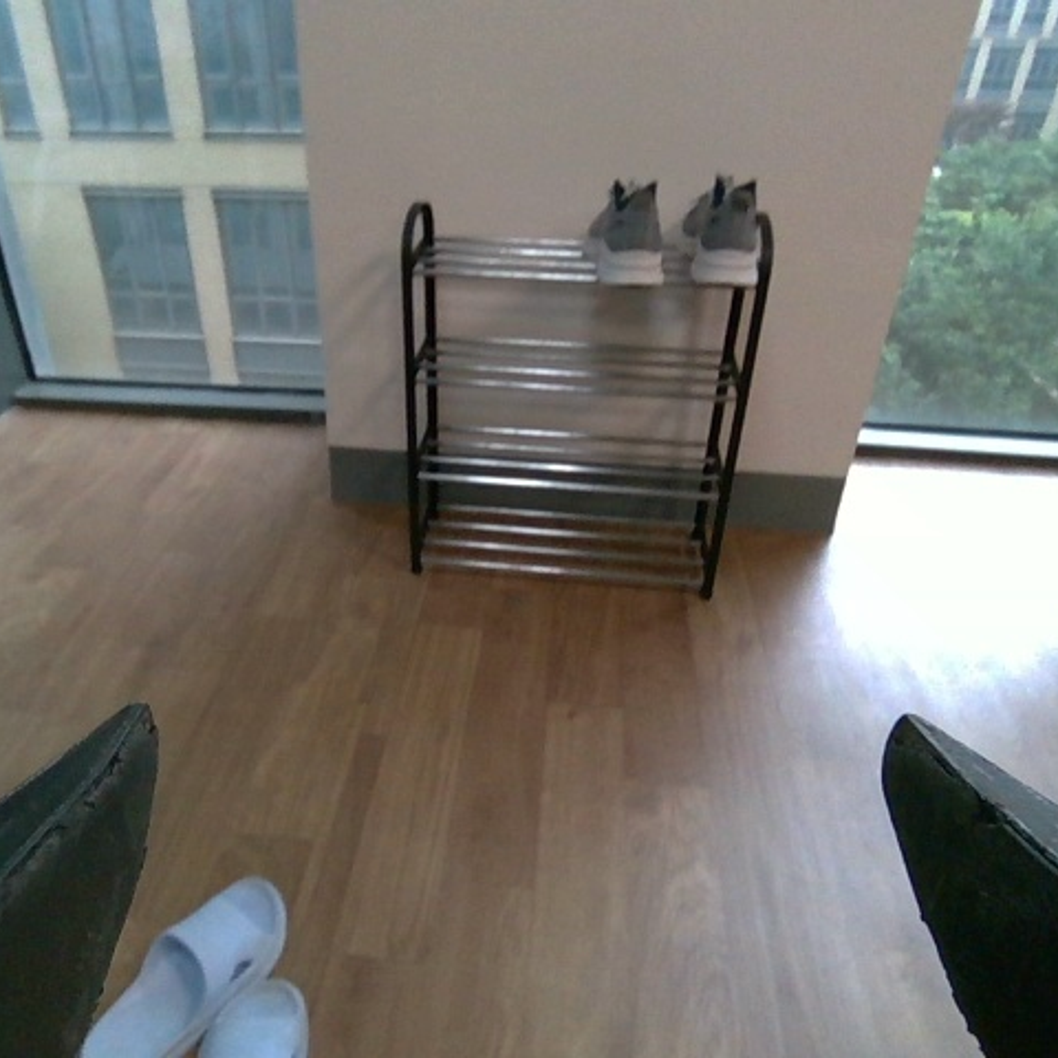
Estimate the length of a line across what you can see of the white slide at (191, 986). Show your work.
Actual span ~ 8.6 cm
Endpoints: (152, 944), (217, 1013)
Apparent span = sqrt((217 - 152)**2 + (1013 - 944)**2) = 95 px
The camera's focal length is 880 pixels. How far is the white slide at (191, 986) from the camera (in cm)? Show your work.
Depth = focal length * actual span / apparent span = 880 * 8.6 / 95 = 79.7 cm
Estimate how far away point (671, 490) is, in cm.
147.5
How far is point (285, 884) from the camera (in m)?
0.937
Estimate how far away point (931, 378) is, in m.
1.632
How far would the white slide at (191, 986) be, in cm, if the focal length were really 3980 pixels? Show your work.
Depth = focal length * actual span / apparent span = 3980 * 8.6 / 95 = 360.3 cm
